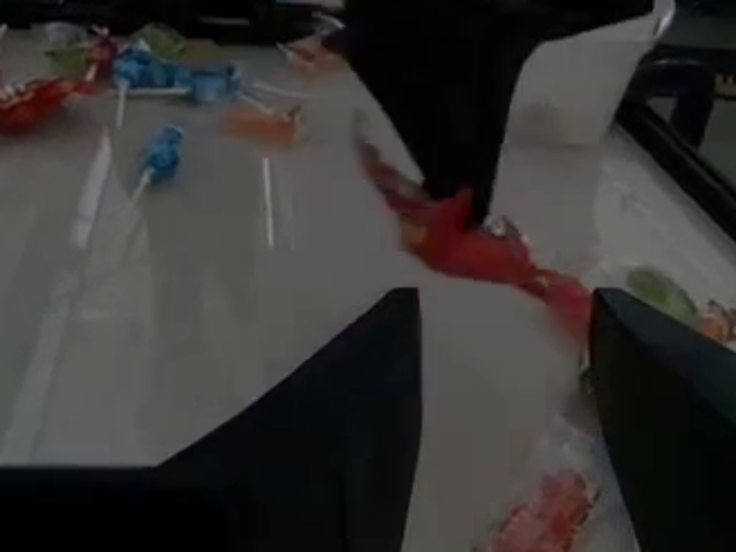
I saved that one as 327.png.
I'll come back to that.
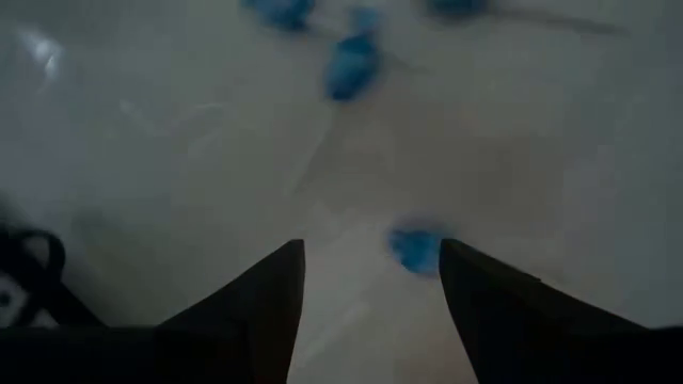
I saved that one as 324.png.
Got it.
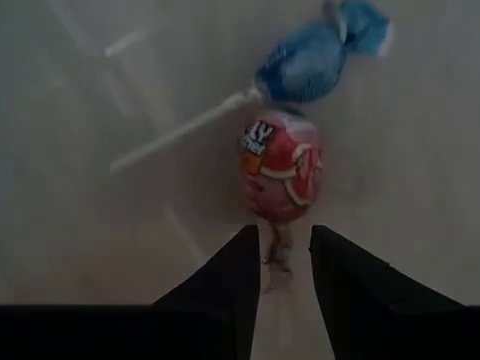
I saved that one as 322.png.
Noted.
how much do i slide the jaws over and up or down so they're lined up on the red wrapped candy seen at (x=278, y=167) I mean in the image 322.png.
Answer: Left by 0.4 cm and up by 2.7 cm
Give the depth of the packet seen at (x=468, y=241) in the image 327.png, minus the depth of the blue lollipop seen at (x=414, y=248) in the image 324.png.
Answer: 7.4 cm
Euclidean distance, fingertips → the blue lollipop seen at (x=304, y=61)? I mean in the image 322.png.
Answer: 5.5 cm
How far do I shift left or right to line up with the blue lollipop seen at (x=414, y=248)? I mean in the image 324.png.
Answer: Right by 2.4 cm
